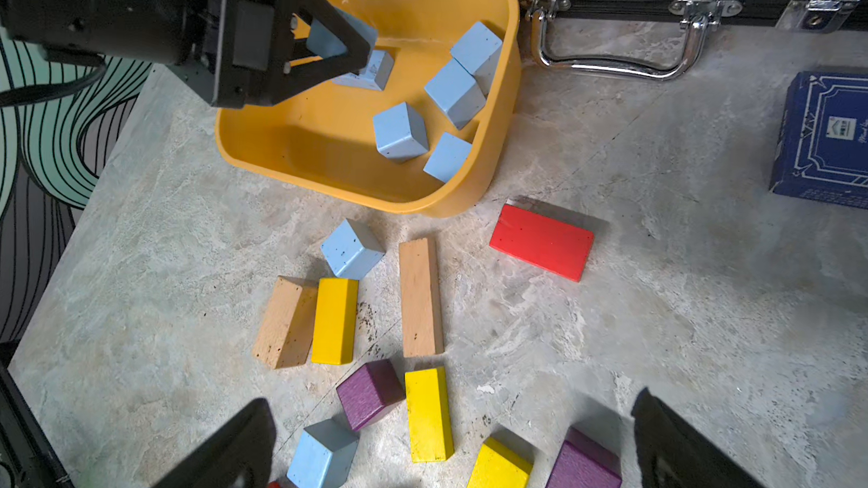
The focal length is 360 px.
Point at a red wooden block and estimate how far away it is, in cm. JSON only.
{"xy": [535, 238], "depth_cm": 23.2}
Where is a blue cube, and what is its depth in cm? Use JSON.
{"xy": [318, 469], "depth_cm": 23.4}
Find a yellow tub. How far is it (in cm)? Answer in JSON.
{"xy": [304, 141], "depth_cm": 34.1}
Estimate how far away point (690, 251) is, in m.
0.212
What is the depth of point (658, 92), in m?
0.239
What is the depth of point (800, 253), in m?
0.193
